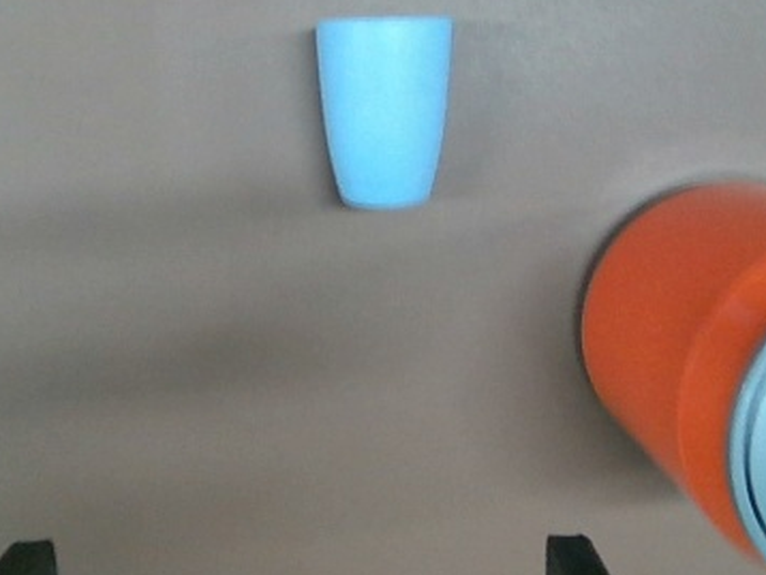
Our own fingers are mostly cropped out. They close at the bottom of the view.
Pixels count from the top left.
The planar move that aligns the end effector with the cup @ <384, 65> is 0.03 metres right and 0.13 metres up.
Along the tool axis, the cup @ <384, 65> sits beyond the tool tip by 0.30 metres.
